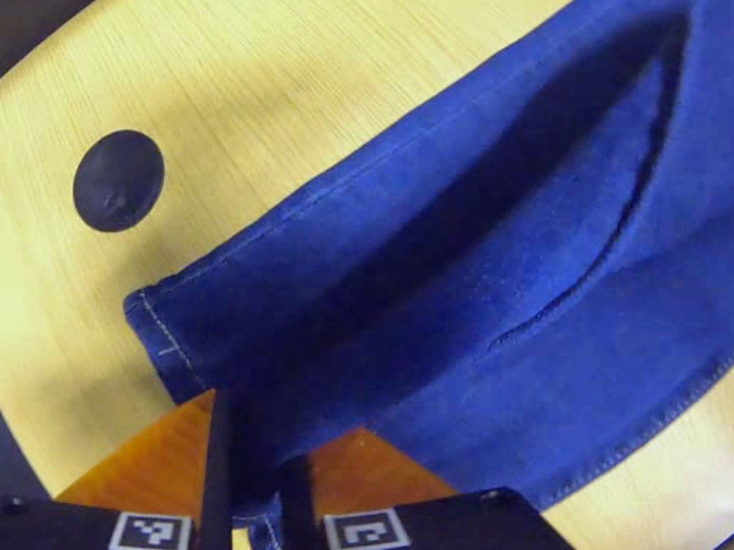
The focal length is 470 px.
The camera is separated from pixel column 378, row 452 by 4.4 inches.
Out of pixel column 372, row 158 and pixel column 319, row 446, the one further from the camera is pixel column 372, row 158.
Taking depth into account, pixel column 235, row 218 and pixel column 347, row 81 are 3.4 inches apart.
The z-distance from the camera to pixel column 52, row 24 is 6.9 inches.
Pixel column 347, row 81 lies at roughly 7.3 inches from the camera.
The camera is separated from pixel column 580, row 354 by 6.8 inches.
The distance from the camera to pixel column 235, row 218 is 7.3 inches.
